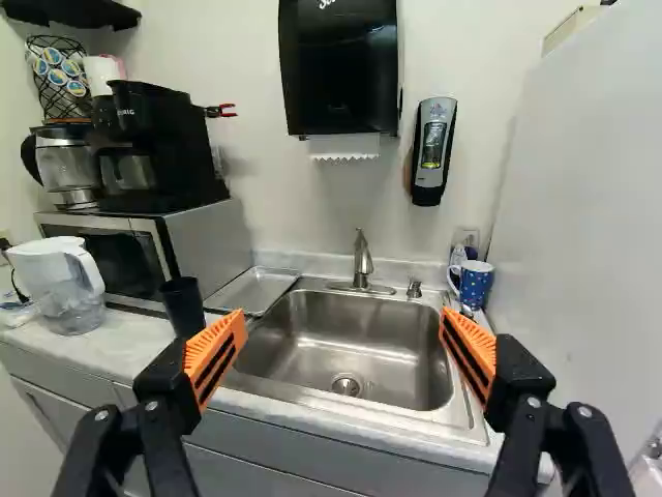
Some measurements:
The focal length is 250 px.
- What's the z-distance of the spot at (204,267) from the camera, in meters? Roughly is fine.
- The depth is 0.80 m.
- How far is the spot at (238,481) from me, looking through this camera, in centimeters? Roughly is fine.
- I'd estimate 62 cm.
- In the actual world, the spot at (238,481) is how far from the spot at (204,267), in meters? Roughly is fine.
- ~0.60 m
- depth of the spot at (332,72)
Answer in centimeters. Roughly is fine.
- Its depth is about 59 cm.
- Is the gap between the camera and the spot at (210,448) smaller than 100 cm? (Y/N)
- Y
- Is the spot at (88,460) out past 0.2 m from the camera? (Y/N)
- N
